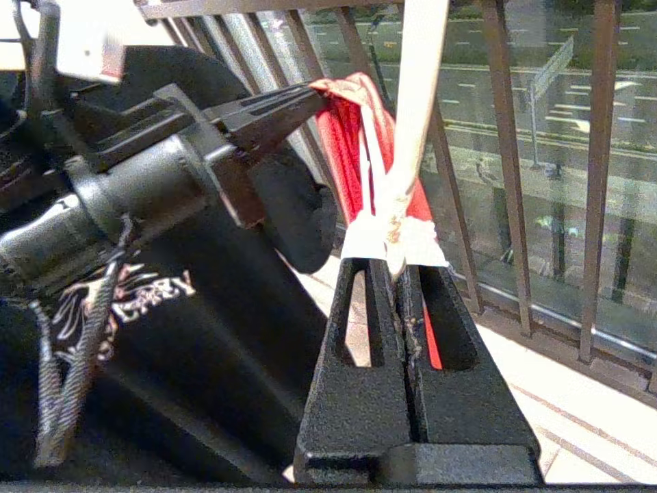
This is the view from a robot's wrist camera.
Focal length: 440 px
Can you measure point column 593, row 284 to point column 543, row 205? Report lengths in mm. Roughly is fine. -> 156
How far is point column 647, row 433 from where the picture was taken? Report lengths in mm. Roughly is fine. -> 761
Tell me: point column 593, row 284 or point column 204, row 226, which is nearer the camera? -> point column 204, row 226
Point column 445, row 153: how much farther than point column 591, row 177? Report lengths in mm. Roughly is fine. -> 197
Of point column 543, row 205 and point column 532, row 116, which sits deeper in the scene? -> point column 543, row 205
